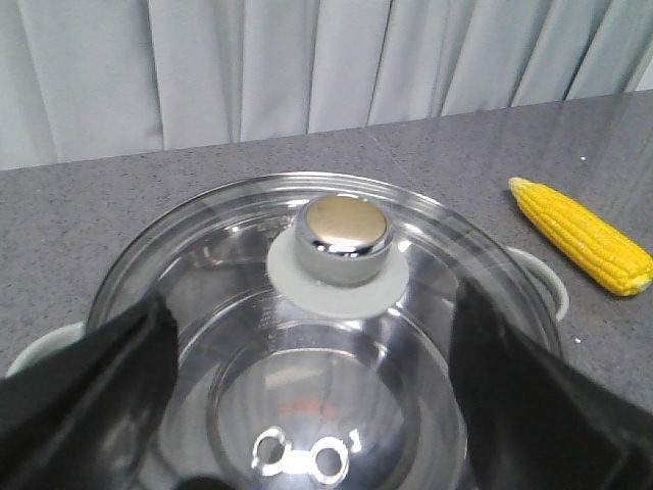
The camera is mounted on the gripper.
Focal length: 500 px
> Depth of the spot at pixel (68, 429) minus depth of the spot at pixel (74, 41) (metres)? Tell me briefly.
Around -0.424 meters, I think.
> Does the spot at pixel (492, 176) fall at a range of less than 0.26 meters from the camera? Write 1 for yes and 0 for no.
0
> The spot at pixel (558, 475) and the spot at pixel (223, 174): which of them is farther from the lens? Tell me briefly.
Looks like the spot at pixel (223, 174).
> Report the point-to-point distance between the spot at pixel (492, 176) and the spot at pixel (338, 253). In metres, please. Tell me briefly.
Estimated: 0.473 meters.
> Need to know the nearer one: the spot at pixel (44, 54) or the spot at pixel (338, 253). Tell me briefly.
The spot at pixel (338, 253), I think.
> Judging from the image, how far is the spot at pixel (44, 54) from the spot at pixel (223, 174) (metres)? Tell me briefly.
Best guess: 0.211 meters.
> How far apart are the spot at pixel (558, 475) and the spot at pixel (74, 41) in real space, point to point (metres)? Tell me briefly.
Roughly 0.552 meters.
